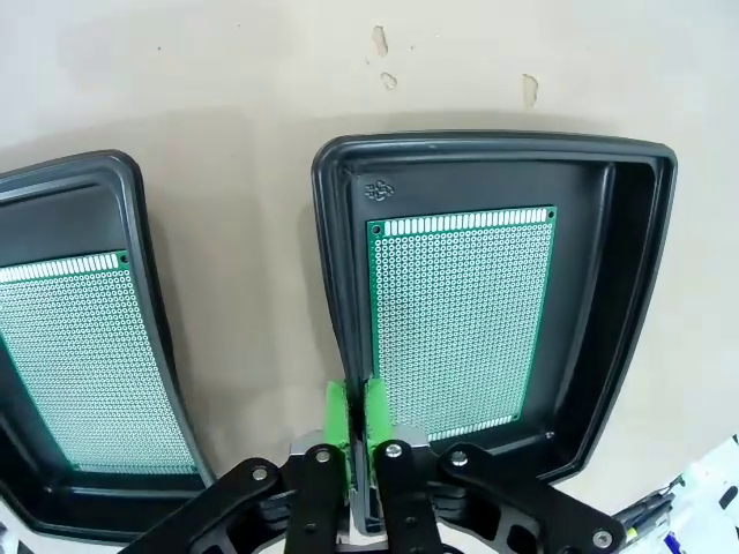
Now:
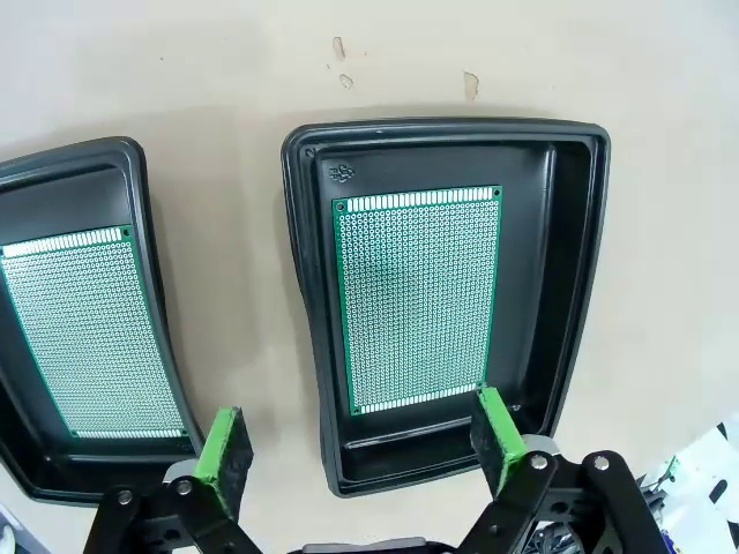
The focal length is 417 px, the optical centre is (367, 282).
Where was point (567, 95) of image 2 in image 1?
[627, 105]
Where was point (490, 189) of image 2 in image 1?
[544, 211]
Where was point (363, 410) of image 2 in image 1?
hidden
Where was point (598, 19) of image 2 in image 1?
[659, 22]
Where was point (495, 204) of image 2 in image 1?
[549, 227]
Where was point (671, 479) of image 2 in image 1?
[681, 484]
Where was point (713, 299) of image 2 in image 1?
out of view
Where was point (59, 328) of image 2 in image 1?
[53, 362]
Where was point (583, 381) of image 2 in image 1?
[617, 406]
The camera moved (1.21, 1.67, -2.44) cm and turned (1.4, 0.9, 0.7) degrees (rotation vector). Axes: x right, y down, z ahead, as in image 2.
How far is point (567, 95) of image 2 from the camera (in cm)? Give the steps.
Same point in image 1: (627, 105)
Lens distortion: too large to triangulate
Depth by eye ≈ 17.3 cm
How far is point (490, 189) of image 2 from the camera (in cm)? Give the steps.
Same point in image 1: (544, 211)
Lens distortion: too large to triangulate
Depth by eye ≈ 18.5 cm
